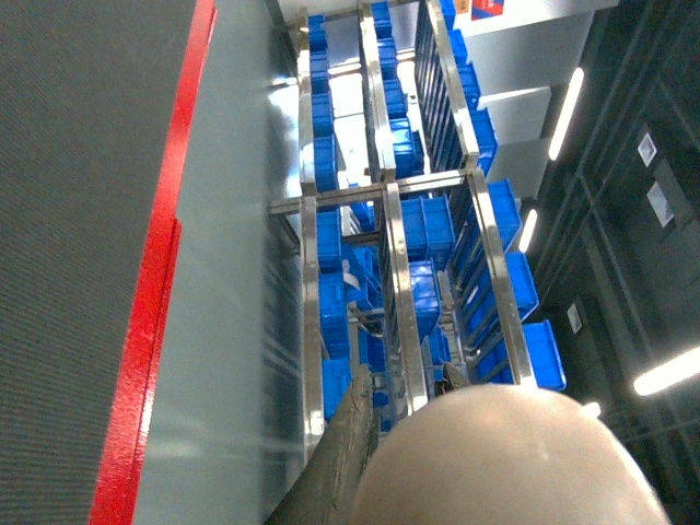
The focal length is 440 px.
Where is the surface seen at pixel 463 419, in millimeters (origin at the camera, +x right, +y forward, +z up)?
(18, 78, -26)

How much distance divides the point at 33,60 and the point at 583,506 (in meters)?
0.272

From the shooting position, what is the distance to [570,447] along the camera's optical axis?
0.227 ft

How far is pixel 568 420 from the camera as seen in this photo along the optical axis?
75 mm

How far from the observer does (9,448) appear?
160 mm

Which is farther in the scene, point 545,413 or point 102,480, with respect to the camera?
point 102,480

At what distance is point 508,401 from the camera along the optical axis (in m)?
0.079

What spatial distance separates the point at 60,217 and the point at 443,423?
20.4cm

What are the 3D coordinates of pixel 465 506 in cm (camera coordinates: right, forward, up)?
(1.6, 6.5, -3.5)

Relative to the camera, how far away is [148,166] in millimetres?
277

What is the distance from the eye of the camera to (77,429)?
0.625ft

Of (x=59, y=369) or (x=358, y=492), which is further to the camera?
(x=59, y=369)

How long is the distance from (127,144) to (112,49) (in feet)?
0.172

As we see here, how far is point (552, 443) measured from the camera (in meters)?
0.070

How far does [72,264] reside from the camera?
0.663 feet

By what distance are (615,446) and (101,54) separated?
0.295m

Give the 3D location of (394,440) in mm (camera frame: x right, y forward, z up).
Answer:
(6, 82, -32)

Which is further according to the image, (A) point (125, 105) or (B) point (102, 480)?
(A) point (125, 105)

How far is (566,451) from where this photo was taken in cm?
6.9

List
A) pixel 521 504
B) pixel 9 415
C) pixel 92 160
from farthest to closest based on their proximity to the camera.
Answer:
pixel 92 160 > pixel 9 415 > pixel 521 504

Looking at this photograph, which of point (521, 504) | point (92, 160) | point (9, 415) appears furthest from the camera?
point (92, 160)

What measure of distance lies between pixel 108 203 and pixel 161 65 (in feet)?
0.405
